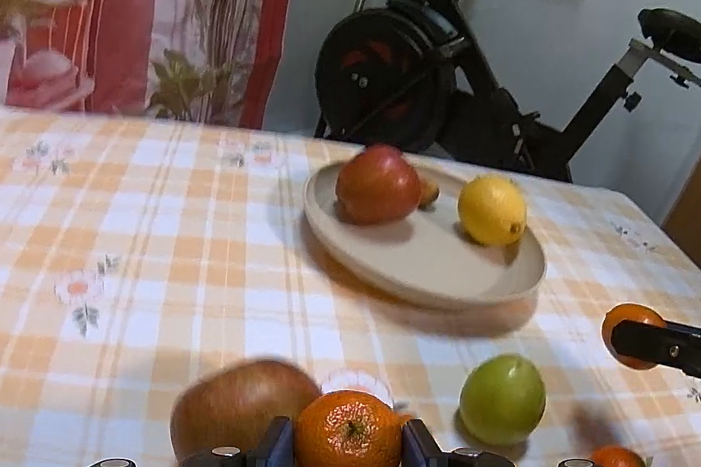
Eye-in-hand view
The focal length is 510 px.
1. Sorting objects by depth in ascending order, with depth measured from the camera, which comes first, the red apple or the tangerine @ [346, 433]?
the tangerine
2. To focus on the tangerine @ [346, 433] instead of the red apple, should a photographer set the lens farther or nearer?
nearer
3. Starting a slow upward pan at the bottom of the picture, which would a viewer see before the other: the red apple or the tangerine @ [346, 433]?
the tangerine
